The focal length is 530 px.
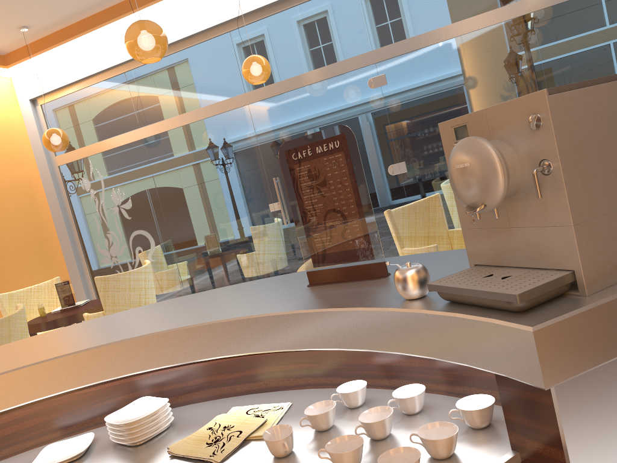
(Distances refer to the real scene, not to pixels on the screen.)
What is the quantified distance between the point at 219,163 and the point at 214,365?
215 inches

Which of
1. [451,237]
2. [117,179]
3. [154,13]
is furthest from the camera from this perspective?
[117,179]

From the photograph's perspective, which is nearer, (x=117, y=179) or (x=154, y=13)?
(x=154, y=13)

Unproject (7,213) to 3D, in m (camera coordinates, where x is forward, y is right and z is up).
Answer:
(7.19, -4.05, 0.24)

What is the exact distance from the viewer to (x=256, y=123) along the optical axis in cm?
658

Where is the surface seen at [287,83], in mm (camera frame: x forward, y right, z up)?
(6346, -254, 1757)

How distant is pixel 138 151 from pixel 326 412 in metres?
6.63

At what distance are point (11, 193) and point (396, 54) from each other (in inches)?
213

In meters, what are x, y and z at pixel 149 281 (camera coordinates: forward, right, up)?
(5.40, -1.60, -0.50)

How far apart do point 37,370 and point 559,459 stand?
1.26 m

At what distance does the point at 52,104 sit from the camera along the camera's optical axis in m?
7.61

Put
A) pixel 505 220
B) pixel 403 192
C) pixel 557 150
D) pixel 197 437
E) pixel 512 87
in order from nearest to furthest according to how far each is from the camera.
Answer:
pixel 557 150, pixel 505 220, pixel 197 437, pixel 512 87, pixel 403 192

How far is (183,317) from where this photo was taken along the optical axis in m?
1.54

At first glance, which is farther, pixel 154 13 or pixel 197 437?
pixel 154 13

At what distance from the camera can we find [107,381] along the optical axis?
1497mm

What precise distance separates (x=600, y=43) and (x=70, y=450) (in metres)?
5.65

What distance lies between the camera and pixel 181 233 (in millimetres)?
7225

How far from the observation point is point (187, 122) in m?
6.90

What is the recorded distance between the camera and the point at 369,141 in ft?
20.1

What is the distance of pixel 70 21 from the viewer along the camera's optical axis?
21.4 feet

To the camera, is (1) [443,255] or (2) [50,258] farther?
(2) [50,258]

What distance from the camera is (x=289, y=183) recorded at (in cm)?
152

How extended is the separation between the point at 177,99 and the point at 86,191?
2.01 metres
